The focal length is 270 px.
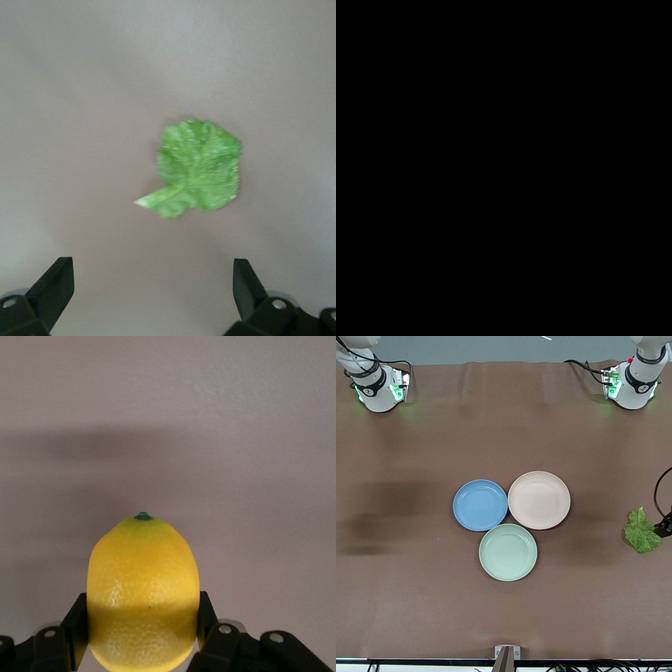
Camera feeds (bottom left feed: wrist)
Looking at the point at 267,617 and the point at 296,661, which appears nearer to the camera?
the point at 296,661

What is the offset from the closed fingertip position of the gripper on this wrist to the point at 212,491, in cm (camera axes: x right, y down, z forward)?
(5.9, -7.3, 11.0)

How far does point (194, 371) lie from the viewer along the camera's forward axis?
24.0cm

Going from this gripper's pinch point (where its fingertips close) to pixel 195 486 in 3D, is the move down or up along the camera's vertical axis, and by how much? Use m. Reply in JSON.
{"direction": "up", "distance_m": 0.078}

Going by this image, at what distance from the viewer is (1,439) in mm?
251

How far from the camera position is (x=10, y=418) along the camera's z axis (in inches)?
9.70

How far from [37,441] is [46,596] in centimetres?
17.3

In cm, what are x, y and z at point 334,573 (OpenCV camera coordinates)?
(18.7, 7.7, 30.6)

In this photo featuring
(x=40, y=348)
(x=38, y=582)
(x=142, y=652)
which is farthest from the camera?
(x=38, y=582)

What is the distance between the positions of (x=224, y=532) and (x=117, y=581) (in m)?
0.180

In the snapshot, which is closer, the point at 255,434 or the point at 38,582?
the point at 255,434

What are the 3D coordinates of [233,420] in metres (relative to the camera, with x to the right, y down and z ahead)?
(0.061, -0.077, 0.253)

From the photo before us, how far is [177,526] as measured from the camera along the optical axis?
28.3 cm

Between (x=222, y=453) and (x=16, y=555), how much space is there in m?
0.242

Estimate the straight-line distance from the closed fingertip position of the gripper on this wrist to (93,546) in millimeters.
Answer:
141

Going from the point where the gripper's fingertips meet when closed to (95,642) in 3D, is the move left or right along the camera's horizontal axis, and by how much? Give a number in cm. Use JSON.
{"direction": "left", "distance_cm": 2.1}

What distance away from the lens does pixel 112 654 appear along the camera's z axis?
126 mm

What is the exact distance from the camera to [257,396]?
0.812 feet

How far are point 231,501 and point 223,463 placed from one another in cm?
4.0

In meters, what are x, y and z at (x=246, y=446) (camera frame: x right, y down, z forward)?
(0.075, -0.055, 0.261)

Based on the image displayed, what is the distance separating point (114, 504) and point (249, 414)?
0.156 meters

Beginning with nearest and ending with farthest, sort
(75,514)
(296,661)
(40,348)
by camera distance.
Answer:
(296,661), (40,348), (75,514)

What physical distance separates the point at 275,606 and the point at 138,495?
206mm

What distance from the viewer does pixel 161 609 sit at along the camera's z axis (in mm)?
124

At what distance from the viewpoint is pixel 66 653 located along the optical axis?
0.097m

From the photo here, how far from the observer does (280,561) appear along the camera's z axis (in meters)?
0.300
